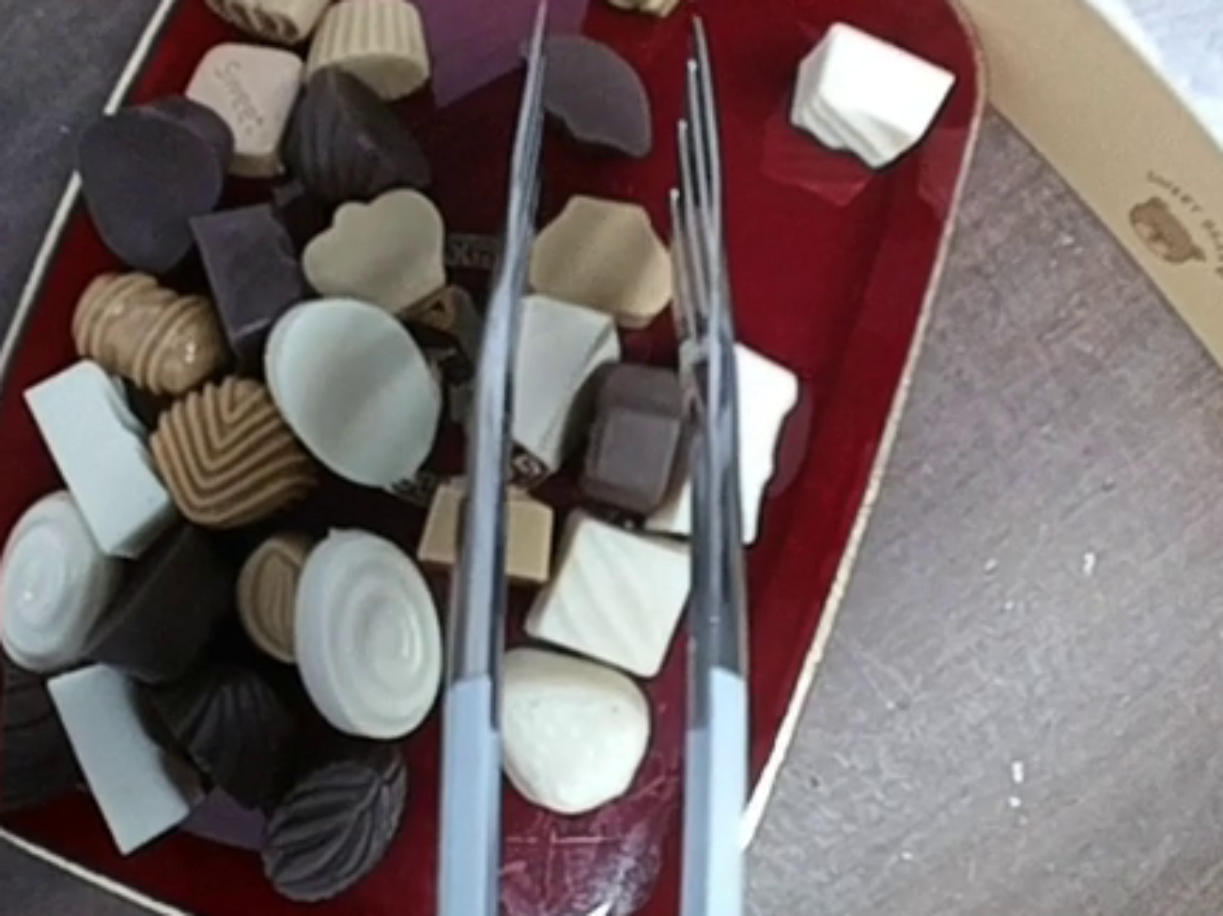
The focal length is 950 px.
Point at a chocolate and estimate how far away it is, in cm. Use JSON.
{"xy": [333, 824], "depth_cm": 16.8}
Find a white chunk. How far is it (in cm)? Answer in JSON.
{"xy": [872, 97], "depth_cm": 16.6}
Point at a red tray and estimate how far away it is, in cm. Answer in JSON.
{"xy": [835, 243], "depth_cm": 19.1}
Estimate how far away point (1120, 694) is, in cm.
19.8
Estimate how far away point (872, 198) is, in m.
0.190
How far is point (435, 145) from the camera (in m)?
0.185
